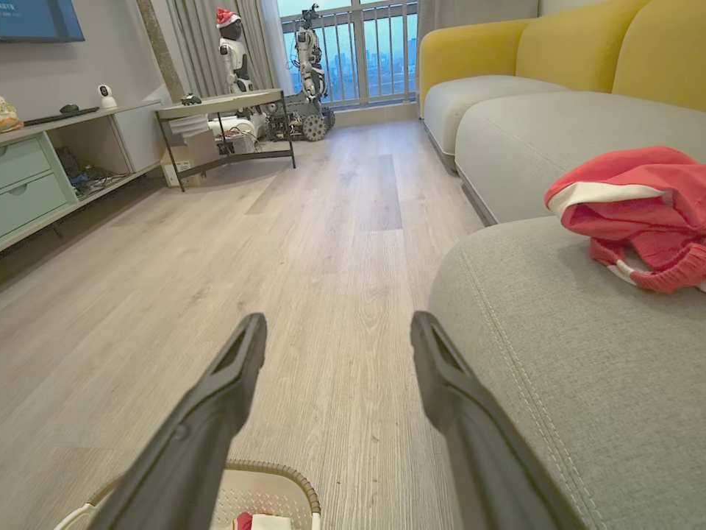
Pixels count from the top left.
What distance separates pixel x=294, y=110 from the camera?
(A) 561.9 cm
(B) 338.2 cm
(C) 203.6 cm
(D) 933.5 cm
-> B
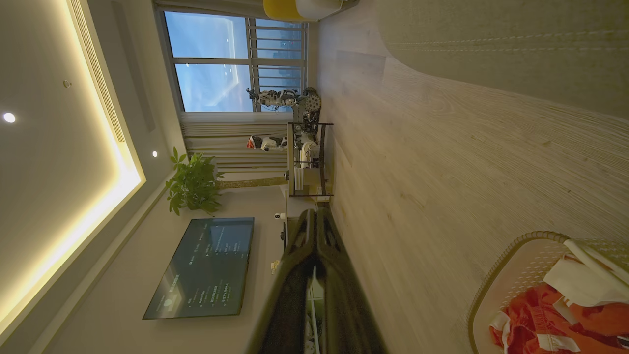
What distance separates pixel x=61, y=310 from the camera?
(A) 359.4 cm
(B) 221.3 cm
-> B
